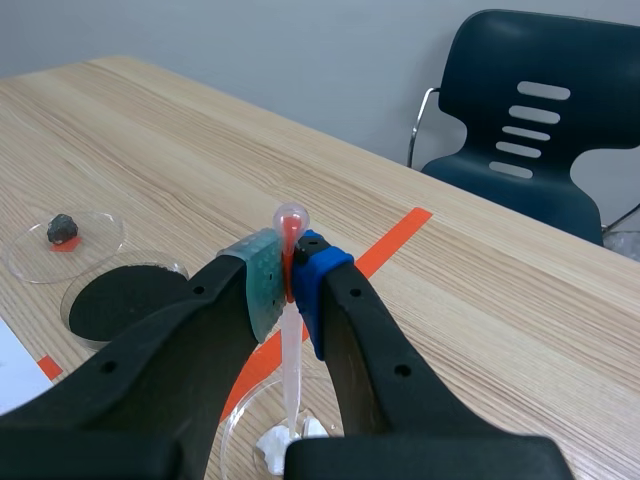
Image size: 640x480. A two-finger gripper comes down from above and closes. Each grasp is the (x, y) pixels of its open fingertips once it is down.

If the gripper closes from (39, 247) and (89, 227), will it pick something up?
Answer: Yes

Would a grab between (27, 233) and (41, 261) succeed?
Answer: No

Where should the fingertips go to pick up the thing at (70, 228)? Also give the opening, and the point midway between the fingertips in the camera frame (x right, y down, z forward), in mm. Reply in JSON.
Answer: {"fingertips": [[32, 262], [94, 215]], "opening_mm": 68, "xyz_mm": [-229, 0, 340]}

